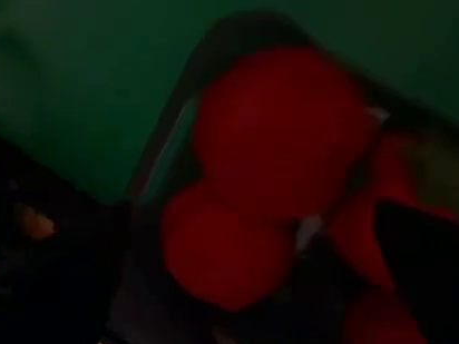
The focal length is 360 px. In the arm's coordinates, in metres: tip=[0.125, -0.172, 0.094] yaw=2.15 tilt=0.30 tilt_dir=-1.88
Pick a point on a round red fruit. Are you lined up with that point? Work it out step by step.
Round red fruit: at (282, 130)
Spot straight below the gripper: (275, 162)
Gap right in the image ≈ 0.005 m
Gap up in the image ≈ 0.023 m
Image right, in the arm's axes = (cos(yaw), sin(yaw)) = (cos(2.15), sin(2.15)) = (-0.547, 0.837)
Image up, in the arm's axes = (-sin(yaw), cos(yaw)) = (-0.837, -0.547)
Move = gap right × image right + gap up × image up = 0.005 × (-0.547, 0.837) + 0.023 × (-0.837, -0.547) = (-0.022, -0.008) m
New position = tip + move = (0.125, -0.172) + (-0.022, -0.008) = (0.103, -0.180) m
Length of the move = √((-0.022)² + (-0.008)²) = 0.023 m
Lined up (within 0.02 m)? 0.023 ≥ 0.02, so no
